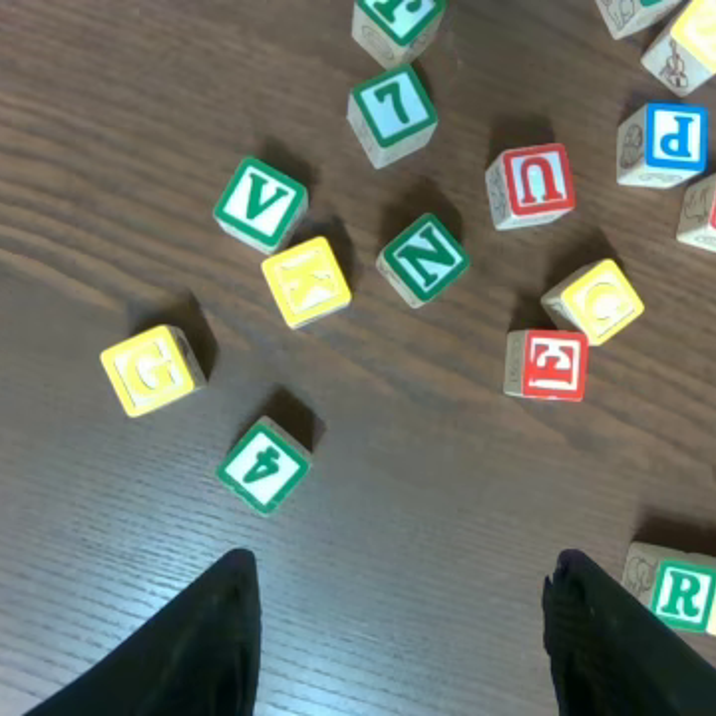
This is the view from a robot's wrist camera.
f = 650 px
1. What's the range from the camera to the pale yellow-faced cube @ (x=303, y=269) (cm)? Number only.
27
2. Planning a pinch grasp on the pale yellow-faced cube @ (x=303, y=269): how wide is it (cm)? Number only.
3
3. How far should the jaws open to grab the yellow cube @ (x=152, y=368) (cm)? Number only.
3
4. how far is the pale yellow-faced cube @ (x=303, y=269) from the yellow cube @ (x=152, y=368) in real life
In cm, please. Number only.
7
